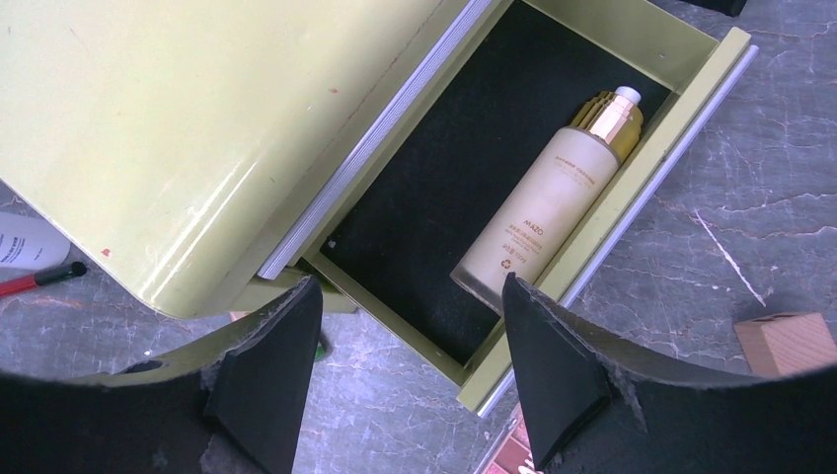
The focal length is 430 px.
### To get rid of the beige gold-capped bottle at (559, 188) with a single half-width crop, which side should I cut away, left or right?
[A] right [B] left
[A] right

### If the beige gold-capped bottle at (559, 188) had to be moved to sit on the centre marker, should it go left or right?
[A] left [B] right
[A] left

